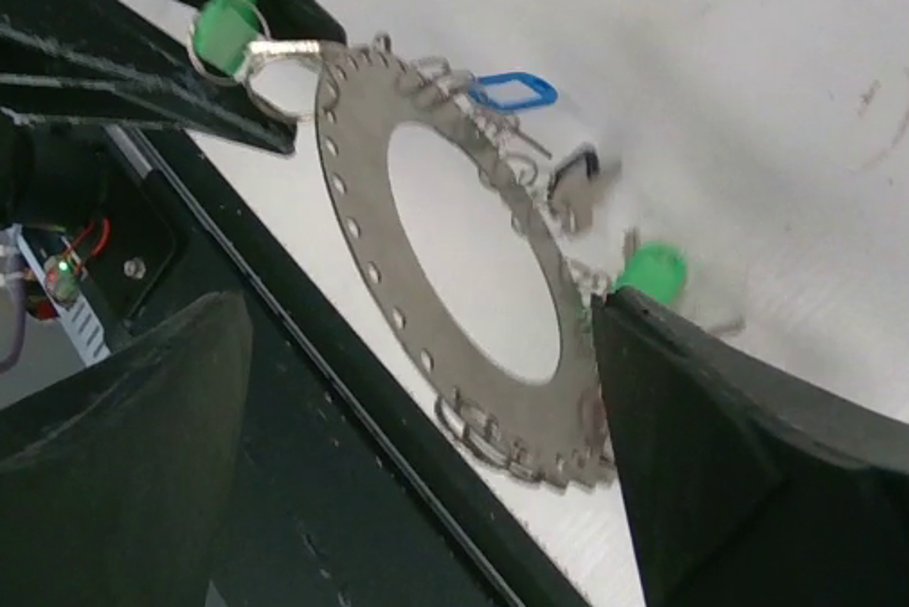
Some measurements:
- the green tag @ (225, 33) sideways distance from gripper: 4.4 centimetres to the left
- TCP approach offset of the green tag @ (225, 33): 6.0 centimetres
